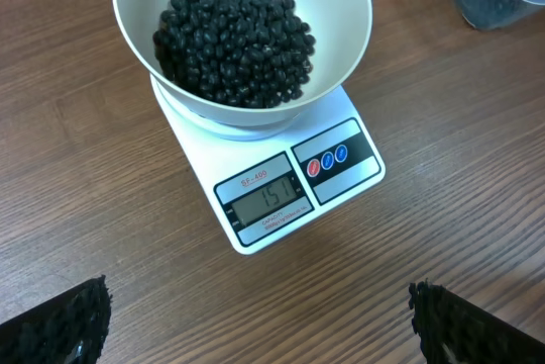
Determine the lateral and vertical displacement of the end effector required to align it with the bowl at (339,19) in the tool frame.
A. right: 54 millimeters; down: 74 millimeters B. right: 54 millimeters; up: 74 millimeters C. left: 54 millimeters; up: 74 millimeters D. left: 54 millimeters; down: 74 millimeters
B

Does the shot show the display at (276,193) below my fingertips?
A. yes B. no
B

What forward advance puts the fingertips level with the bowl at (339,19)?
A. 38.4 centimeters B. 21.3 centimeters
B

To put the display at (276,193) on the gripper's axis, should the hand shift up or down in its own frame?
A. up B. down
B

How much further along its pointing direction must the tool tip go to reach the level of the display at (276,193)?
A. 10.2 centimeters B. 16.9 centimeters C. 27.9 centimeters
B

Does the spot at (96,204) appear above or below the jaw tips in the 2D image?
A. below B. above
B

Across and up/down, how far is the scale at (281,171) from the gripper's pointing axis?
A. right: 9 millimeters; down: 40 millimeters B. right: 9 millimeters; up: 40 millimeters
A

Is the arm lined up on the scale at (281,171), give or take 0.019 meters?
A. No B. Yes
A

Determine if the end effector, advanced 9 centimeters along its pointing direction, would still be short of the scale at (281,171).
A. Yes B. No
A

